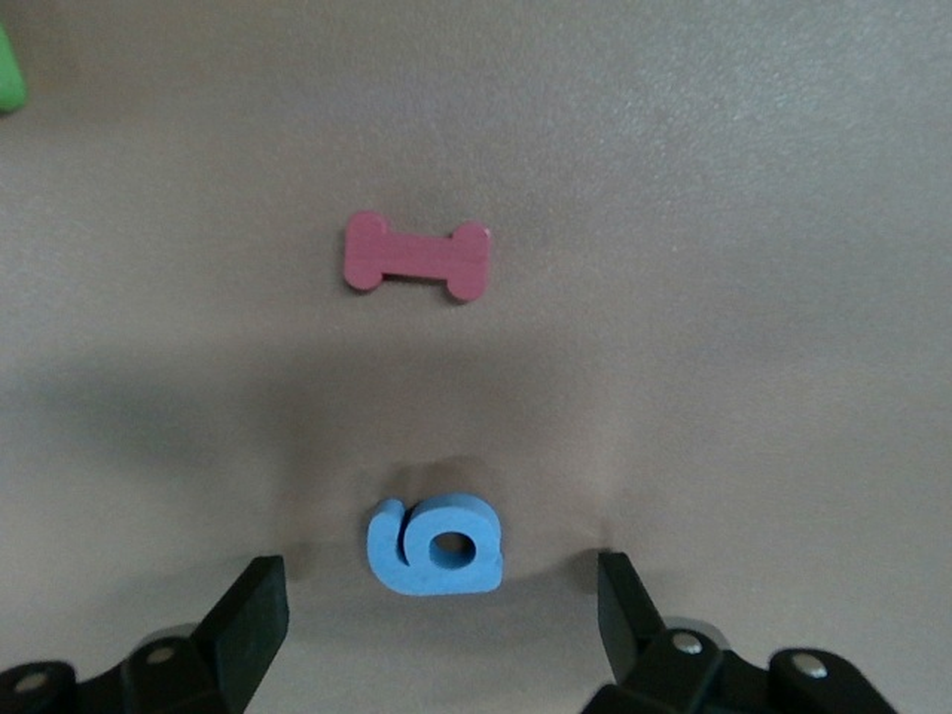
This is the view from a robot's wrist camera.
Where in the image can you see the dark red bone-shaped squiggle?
(418, 255)
